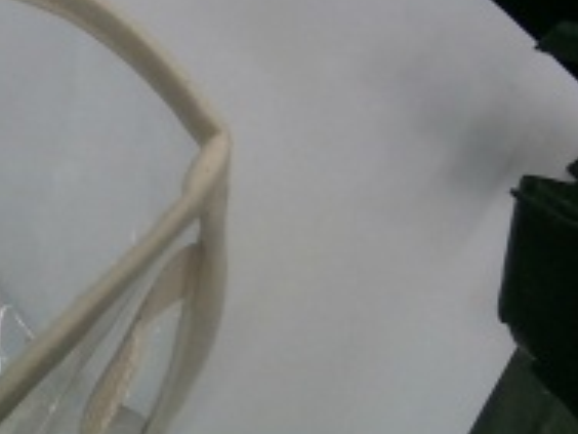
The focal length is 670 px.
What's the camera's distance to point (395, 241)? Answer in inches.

Maybe 17.7 inches.

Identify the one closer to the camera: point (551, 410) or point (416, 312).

Point (416, 312) is in front.

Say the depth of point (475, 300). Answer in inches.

18.2 inches from the camera.

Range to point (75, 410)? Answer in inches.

I'd say 11.6 inches.

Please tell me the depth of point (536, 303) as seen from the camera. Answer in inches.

Roughly 3.8 inches.

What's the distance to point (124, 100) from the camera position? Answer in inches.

15.3 inches or so.

